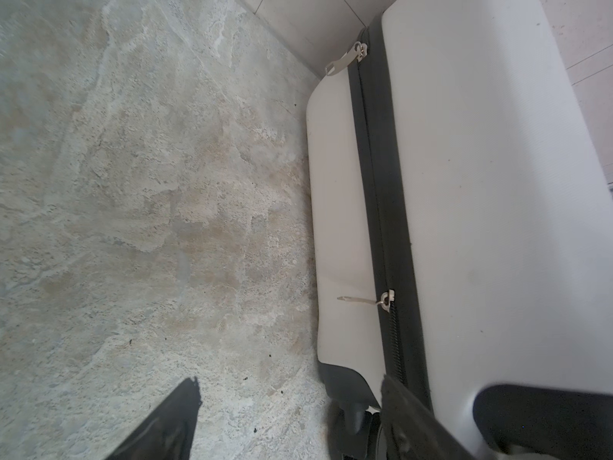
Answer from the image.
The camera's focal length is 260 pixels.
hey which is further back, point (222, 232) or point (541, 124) point (222, 232)
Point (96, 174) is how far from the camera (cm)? approximately 16.8 cm
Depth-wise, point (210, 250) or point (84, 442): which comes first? point (84, 442)
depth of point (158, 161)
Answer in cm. approximately 19.9 cm
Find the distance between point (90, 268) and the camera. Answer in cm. approximately 15.1 cm
